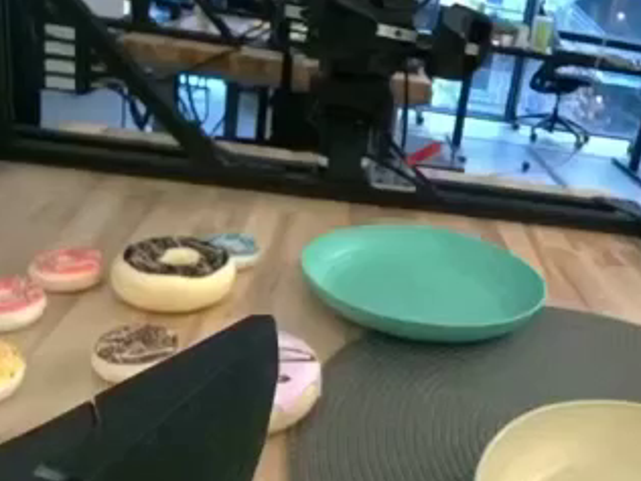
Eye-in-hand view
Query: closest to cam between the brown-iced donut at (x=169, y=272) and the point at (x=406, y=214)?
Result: The brown-iced donut at (x=169, y=272)
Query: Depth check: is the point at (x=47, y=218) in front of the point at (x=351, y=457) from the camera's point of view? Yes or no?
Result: No
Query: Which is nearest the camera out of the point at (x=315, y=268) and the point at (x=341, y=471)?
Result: The point at (x=341, y=471)
